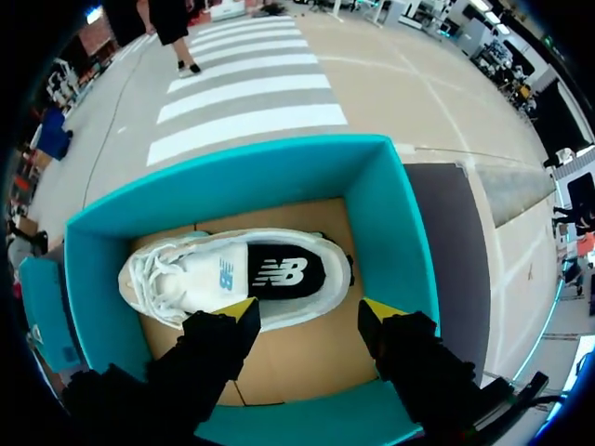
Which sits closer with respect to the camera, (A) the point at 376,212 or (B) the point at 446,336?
(A) the point at 376,212

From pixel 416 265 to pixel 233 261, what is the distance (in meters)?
0.143

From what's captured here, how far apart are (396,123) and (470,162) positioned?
0.913m

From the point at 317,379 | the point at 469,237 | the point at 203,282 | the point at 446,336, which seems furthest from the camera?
the point at 469,237

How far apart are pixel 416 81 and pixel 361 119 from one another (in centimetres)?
123.6

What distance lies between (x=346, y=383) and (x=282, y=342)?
4.73 inches

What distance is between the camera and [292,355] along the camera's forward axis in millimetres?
222

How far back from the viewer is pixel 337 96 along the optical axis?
126.9 cm

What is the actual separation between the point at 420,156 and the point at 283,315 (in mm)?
1538

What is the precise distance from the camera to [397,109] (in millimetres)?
1331

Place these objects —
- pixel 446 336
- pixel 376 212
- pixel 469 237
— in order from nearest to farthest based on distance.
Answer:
pixel 376 212 → pixel 446 336 → pixel 469 237

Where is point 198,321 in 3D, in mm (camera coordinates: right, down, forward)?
(-51, 42, 72)

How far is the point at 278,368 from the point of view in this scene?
0.215 m

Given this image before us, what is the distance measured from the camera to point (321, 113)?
1.203 metres

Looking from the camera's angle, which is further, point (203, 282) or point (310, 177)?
point (310, 177)

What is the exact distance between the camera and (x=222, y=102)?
1.138 metres

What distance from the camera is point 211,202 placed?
18.6cm

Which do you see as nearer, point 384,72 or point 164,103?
point 164,103

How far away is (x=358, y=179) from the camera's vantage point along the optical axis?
0.685 ft

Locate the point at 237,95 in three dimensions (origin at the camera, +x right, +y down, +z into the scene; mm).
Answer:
(-552, -1014, 1163)

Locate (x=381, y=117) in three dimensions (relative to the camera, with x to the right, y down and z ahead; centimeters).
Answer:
(55.8, -86.8, 128.2)

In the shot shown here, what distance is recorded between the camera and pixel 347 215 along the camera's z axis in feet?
0.868

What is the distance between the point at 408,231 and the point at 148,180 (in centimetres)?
21.0
